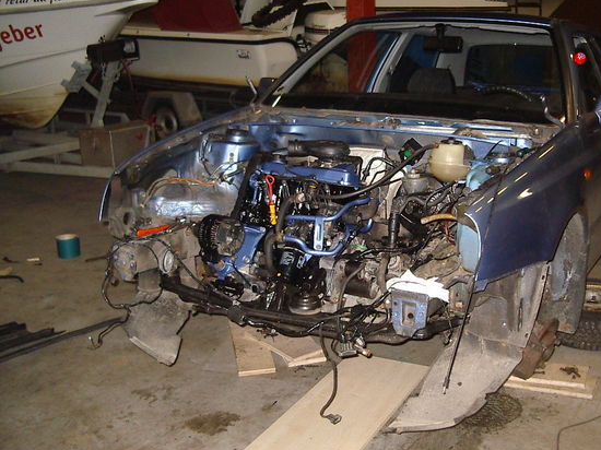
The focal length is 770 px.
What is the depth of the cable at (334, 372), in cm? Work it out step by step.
Edges: (331, 342), (332, 424)
Actual size ≈ 28.5 cm
Apparent size = √((332 − 331)² + (424 − 342)²) = 82 px
Depth = focal length × actual size / apparent size = 770 × 28.5 / 82 = 267.6 cm
